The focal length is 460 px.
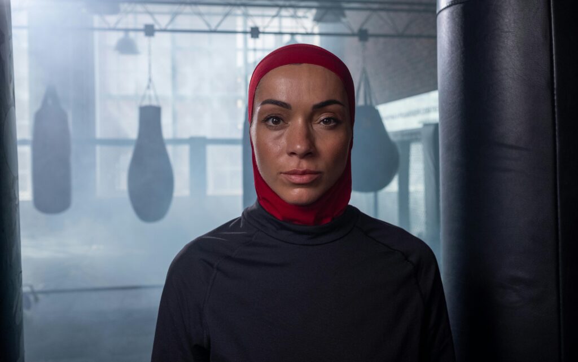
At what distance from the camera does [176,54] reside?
9266mm

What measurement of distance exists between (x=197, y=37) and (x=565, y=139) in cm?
934

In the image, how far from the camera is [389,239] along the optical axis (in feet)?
2.56

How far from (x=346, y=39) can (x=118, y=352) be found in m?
5.71

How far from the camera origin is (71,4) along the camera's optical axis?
6.07 meters

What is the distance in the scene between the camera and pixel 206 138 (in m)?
6.44

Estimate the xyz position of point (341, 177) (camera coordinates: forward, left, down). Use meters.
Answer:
(0.76, -0.09, -0.01)

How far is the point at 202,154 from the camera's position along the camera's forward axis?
7344 millimetres

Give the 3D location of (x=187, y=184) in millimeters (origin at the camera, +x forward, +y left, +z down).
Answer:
(9602, 2130, 65)

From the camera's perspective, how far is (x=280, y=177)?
2.34 feet

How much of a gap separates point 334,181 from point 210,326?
11.6 inches

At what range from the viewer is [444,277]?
100 cm

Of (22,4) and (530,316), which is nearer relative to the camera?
(530,316)

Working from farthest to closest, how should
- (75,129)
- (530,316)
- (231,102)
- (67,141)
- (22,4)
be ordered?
(231,102) > (75,129) > (22,4) > (67,141) > (530,316)

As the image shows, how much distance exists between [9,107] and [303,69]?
52 cm

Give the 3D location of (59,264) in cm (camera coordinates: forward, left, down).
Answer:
(651, 327, 119)

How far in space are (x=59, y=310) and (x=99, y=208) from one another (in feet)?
12.4

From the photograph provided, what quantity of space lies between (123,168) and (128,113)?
109cm

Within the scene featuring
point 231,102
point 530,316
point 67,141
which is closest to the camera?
point 530,316

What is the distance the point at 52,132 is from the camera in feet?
14.6

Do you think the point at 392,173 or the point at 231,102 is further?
the point at 231,102

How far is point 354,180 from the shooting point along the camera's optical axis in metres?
5.19

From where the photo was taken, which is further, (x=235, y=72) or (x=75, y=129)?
(x=235, y=72)
